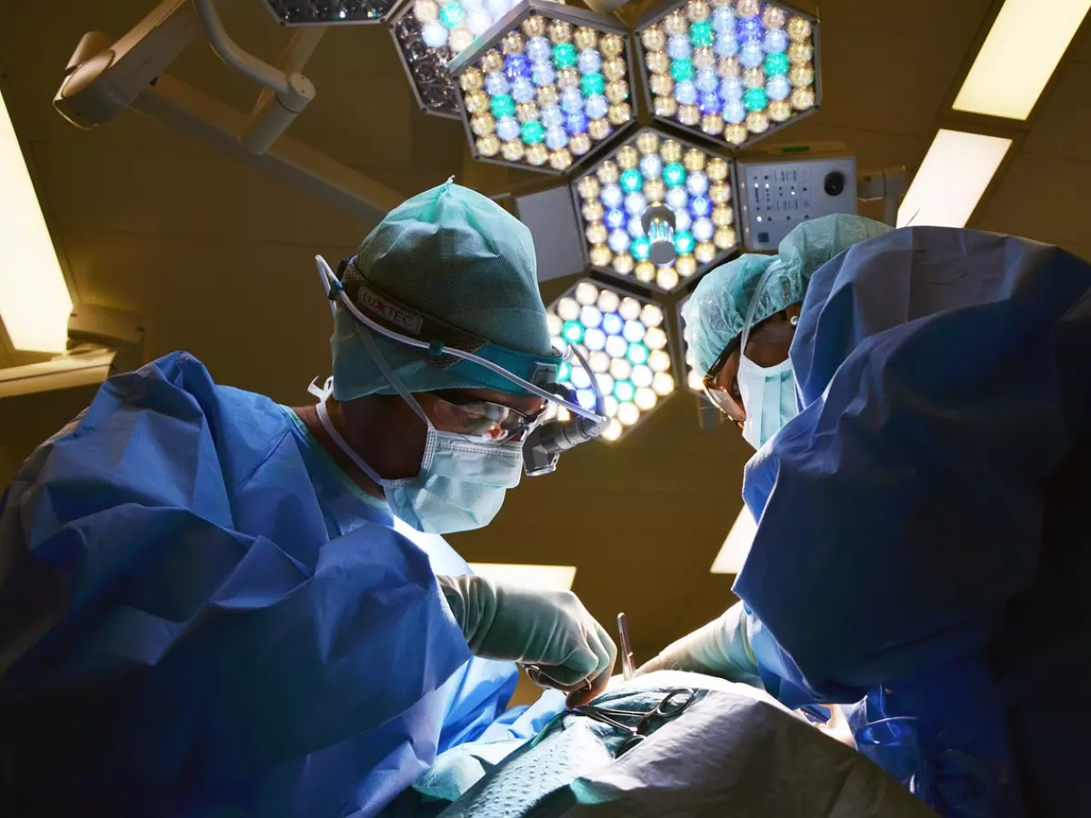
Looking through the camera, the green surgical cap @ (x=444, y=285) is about 0.930 metres away.
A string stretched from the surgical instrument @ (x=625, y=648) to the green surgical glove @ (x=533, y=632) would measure 0.133 metres.
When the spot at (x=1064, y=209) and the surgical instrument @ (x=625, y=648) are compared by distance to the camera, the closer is the surgical instrument @ (x=625, y=648).
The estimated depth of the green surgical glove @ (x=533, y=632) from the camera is 0.908 metres.
